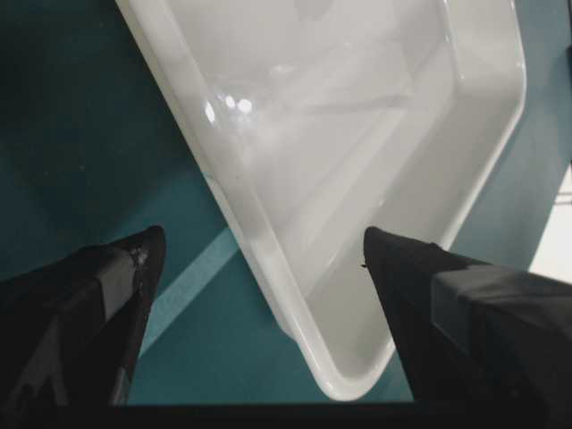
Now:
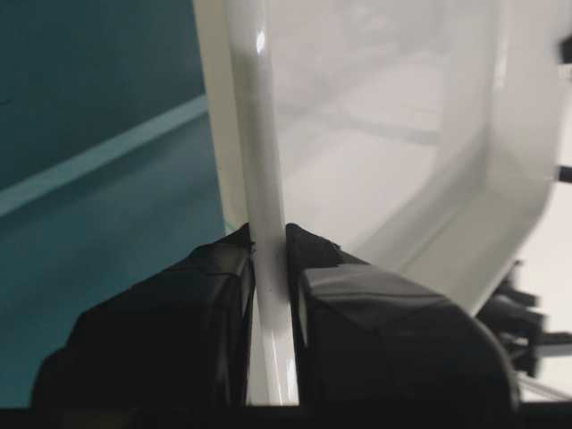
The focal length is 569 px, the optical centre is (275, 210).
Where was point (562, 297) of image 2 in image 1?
out of view
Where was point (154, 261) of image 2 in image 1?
hidden
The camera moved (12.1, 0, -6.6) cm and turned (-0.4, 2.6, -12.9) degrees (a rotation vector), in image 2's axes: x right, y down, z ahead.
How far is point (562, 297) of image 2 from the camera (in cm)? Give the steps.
In image 1: out of view, so can't triangulate
Depth by eye ≈ 139.4 cm
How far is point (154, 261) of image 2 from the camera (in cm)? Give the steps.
In image 1: hidden, so can't triangulate
Depth by eye ≈ 38.1 cm
